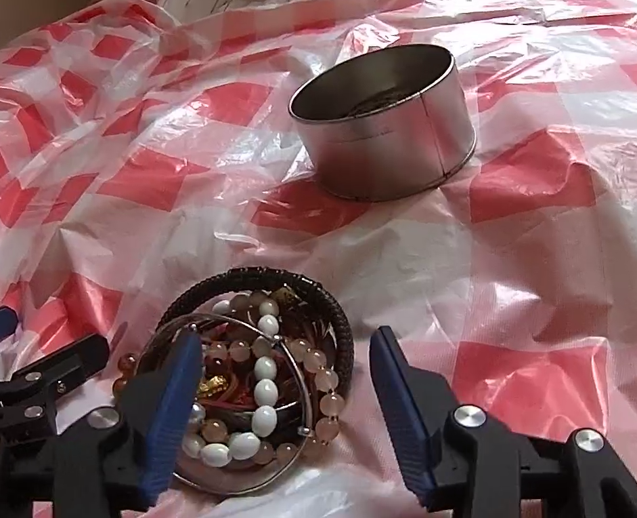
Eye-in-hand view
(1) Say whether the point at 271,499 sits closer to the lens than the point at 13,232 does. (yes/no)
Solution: yes
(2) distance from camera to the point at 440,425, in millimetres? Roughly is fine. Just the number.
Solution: 79
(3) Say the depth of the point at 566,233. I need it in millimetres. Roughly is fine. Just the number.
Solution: 139
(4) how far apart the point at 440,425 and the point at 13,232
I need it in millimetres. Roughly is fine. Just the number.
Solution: 375
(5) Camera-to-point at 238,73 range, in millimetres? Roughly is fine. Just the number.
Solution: 359
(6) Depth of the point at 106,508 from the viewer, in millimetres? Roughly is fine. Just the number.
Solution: 52
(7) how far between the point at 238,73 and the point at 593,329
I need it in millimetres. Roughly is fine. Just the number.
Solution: 353
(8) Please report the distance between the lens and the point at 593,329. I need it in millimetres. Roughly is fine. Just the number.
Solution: 120
